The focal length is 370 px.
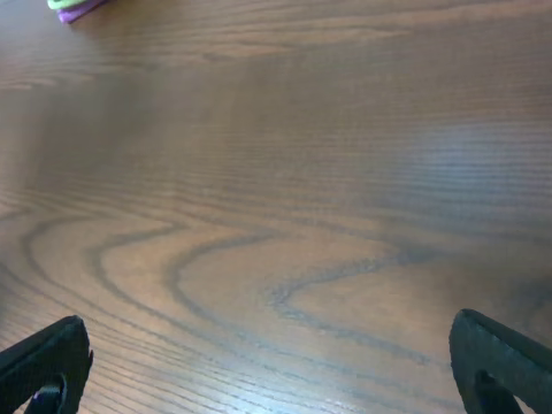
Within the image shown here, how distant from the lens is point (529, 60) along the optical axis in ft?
0.833

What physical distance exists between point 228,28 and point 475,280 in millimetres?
333

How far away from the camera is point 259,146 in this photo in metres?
0.315

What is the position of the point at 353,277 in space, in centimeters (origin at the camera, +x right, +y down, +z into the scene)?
(5.0, 4.6, 24.4)

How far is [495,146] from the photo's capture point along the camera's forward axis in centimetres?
24.2

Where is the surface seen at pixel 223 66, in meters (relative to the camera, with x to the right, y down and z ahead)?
(-0.053, -0.142, 0.372)

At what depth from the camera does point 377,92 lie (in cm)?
29.0

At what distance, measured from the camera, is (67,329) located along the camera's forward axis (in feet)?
0.283

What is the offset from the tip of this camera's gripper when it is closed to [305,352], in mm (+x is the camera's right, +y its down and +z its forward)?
(23, 58, 143)

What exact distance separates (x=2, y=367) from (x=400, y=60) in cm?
30.6

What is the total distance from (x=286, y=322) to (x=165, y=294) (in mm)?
106

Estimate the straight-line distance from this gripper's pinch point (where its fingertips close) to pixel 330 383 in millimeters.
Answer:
154

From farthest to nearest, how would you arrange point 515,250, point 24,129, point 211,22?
point 24,129 → point 211,22 → point 515,250

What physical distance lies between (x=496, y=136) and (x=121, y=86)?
0.384m

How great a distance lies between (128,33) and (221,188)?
29.5 cm

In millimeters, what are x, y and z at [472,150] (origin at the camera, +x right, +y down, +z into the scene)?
(127, -37, 246)

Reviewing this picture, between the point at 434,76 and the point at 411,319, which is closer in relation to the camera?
the point at 411,319

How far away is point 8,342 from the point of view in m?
0.344

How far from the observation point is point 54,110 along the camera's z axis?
0.466 meters

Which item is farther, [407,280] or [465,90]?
[465,90]

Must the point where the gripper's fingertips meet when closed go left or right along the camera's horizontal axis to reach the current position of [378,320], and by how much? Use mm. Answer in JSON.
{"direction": "right", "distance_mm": 66}

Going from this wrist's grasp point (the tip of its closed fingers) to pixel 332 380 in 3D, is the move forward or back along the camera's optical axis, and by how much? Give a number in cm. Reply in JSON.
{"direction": "forward", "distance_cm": 13.1}

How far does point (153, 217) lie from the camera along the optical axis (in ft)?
1.086

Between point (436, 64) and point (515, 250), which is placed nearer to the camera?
point (515, 250)

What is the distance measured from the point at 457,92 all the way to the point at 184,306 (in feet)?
0.831

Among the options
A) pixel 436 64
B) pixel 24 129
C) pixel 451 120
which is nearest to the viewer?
pixel 451 120

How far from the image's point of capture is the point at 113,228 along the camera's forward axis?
34.5 cm
